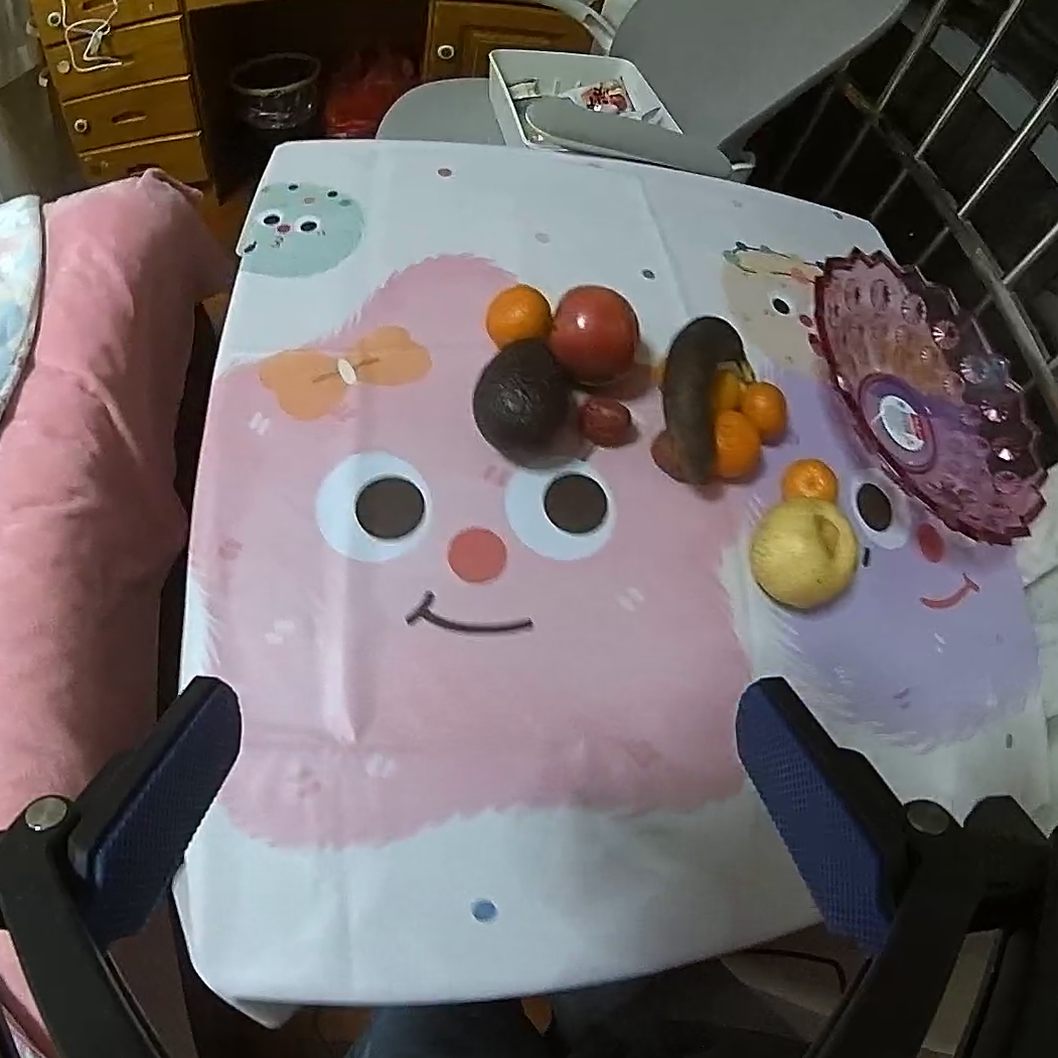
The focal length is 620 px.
Estimate, in the real 3D scene, the distance from the yellow pear at pixel (801, 549) to the avocado at pixel (522, 394). Answer: ~184 mm
Before the grasp: does the red apple at pixel (595, 321) fit within a 74 mm grip aperture? Answer yes or no. Answer: Yes
